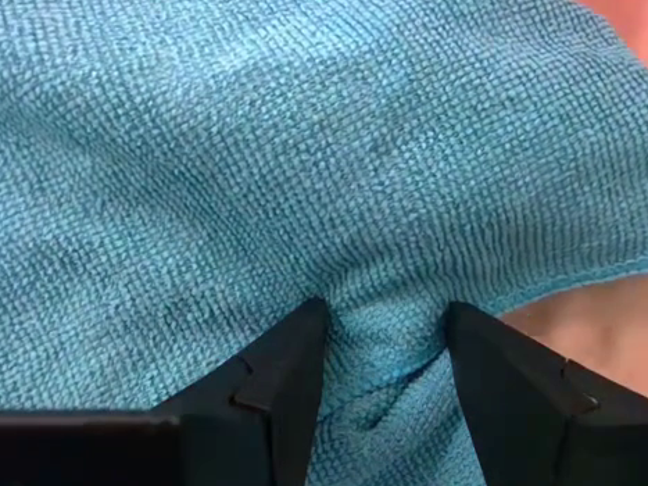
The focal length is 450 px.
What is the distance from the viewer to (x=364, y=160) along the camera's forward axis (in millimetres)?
100

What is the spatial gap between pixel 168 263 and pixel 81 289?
0.020m

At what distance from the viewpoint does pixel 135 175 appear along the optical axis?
0.342ft

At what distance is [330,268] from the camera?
10.5 cm

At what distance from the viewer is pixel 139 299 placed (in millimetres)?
104

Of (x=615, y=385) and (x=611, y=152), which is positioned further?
(x=611, y=152)

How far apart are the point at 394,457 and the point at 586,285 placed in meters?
0.066

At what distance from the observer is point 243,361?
2.86 inches

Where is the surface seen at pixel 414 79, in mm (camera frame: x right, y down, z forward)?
(21, -37, 101)

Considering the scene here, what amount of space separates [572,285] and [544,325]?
0.012m

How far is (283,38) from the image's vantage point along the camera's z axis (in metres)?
0.103

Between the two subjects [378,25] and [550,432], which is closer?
[550,432]

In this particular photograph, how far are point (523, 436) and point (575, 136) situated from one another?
0.222 feet

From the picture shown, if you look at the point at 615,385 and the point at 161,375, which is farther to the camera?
the point at 161,375

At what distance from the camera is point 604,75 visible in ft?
0.327

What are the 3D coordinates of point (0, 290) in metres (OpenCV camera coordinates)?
(-0.071, 0.011, 0.102)

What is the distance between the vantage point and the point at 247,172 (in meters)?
0.101

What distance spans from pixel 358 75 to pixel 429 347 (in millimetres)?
65

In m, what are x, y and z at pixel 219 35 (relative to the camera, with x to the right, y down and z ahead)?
(-0.024, -0.048, 0.105)

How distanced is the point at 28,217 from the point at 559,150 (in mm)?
120

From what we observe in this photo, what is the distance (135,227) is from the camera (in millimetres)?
106
